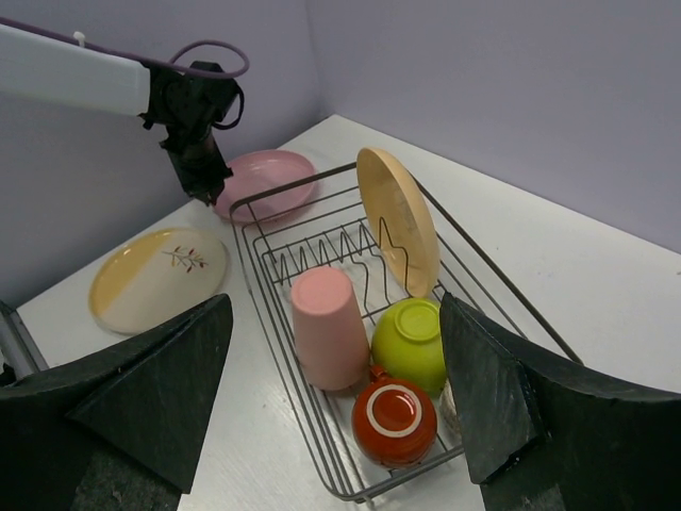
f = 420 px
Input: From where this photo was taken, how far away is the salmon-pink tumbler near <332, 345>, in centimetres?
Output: 41.7
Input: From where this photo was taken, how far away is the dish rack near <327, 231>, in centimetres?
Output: 67.5
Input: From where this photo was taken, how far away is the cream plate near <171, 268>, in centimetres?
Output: 65.4
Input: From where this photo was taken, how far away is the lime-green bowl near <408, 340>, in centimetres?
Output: 44.8
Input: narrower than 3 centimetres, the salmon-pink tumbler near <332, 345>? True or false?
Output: False
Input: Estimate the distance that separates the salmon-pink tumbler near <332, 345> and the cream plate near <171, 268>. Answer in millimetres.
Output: 360
